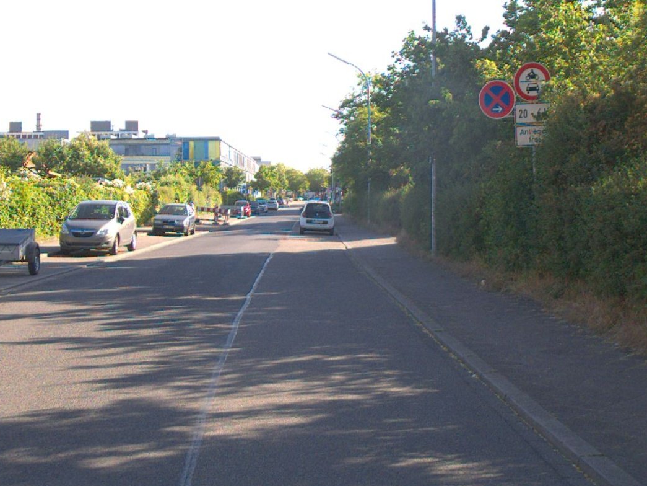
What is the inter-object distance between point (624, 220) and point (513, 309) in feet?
7.06

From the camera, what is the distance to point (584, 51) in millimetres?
18049

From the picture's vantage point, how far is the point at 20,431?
6.54m

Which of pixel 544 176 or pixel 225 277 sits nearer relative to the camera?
pixel 544 176

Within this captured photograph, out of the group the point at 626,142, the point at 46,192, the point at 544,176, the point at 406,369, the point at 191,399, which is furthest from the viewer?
the point at 46,192

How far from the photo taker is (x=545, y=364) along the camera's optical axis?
915 centimetres

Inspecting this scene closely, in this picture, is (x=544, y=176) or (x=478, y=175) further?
(x=478, y=175)

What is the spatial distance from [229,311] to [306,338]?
2.83m

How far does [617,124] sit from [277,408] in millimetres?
8185

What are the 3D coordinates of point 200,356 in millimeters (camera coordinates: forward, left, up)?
(9778, 1206, -1049)

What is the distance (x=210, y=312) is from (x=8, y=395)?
5634mm

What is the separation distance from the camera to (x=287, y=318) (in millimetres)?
12737

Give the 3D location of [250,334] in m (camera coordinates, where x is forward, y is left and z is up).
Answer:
(11.42, 0.84, -0.99)

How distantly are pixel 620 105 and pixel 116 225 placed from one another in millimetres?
19756

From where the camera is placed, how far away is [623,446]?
6.27 metres

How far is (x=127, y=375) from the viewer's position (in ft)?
28.4

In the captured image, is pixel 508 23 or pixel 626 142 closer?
pixel 626 142

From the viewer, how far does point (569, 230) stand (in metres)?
13.4

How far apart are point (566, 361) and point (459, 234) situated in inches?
501

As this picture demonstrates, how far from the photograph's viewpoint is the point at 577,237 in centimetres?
1316

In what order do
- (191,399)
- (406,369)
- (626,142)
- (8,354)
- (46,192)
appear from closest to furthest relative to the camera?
1. (191,399)
2. (406,369)
3. (8,354)
4. (626,142)
5. (46,192)

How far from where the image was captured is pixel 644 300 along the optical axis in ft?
36.4

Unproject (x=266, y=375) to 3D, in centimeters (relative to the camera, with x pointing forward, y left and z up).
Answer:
(870, 50, -109)
